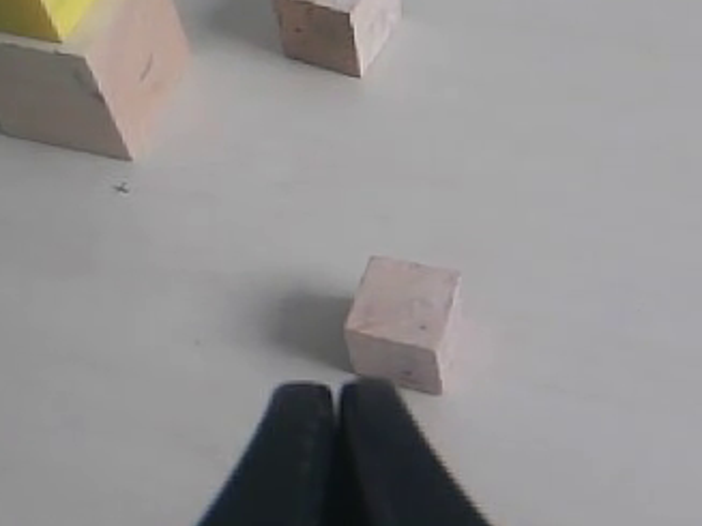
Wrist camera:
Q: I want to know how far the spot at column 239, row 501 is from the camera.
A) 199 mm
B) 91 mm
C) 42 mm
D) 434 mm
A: B) 91 mm
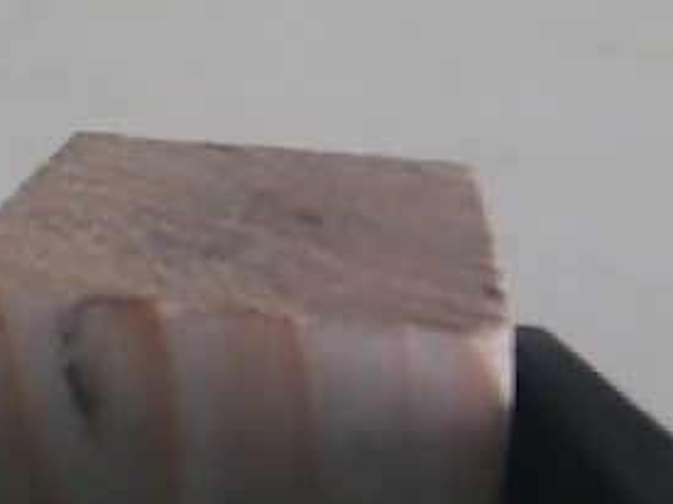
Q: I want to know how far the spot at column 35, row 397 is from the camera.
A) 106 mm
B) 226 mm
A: A) 106 mm
